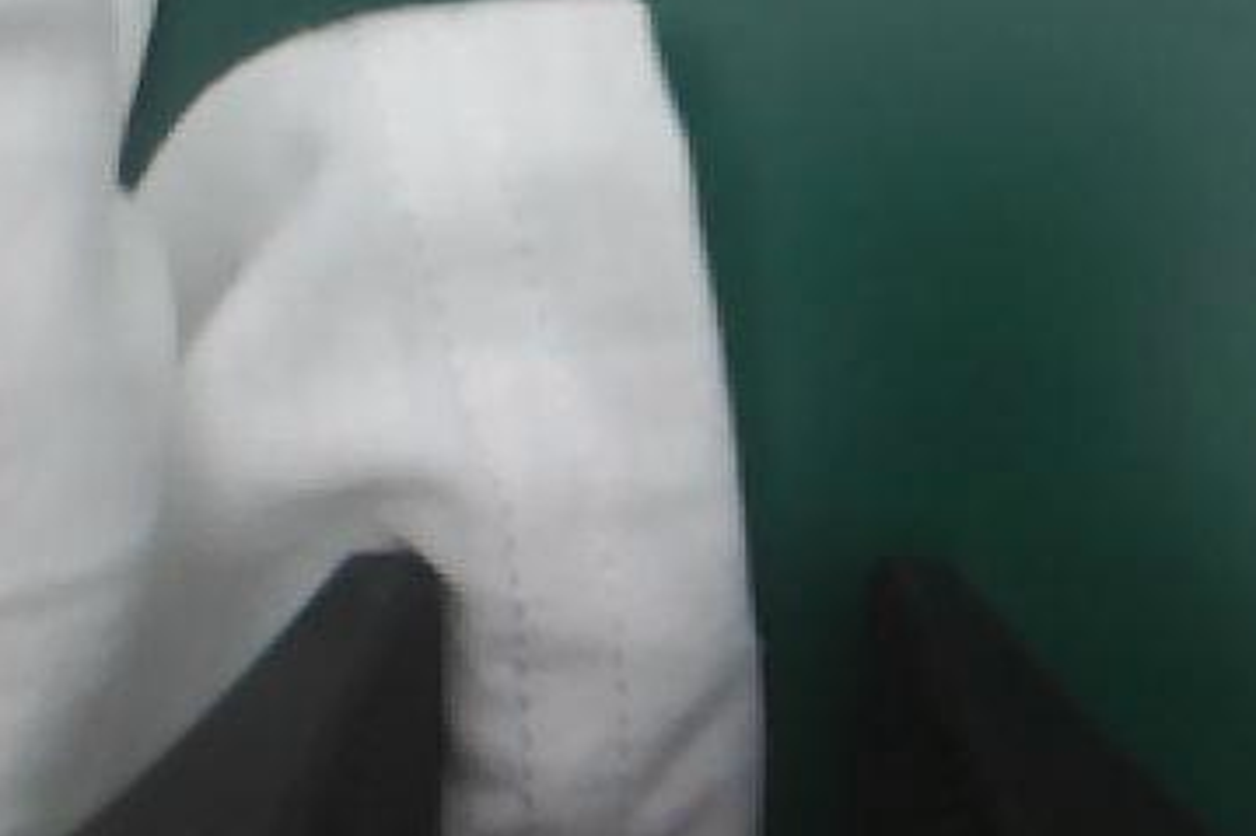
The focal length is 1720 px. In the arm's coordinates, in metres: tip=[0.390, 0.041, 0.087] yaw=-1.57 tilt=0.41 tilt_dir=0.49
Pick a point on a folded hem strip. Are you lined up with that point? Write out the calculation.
Folded hem strip: at (565, 372)
Where the gripper would land: (647, 677)
Error right in the picture ~ -0.004 m
Error up in the picture ~ 0.022 m
Picture right, in the arm's axes = (cos(yaw), sin(yaw)) = (cos(-1.57), sin(-1.57)) = (0.001, -1.000)
Picture up, in the arm's axes = (-sin(yaw), cos(yaw)) = (1.000, 0.001)
Move = error right * picture right + error up * picture up = -0.004 * (0.001, -1.000) + 0.022 * (1.000, 0.001) = (0.022, 0.004) m
Goal = tip + move = (0.390, 0.041) + (0.022, 0.004) = (0.412, 0.045) m
Distance to move = sqrt(0.022**2 + 0.004**2) = 0.022 m
Lined up (within 0.02 m)? 0.022 >= 0.02, so no
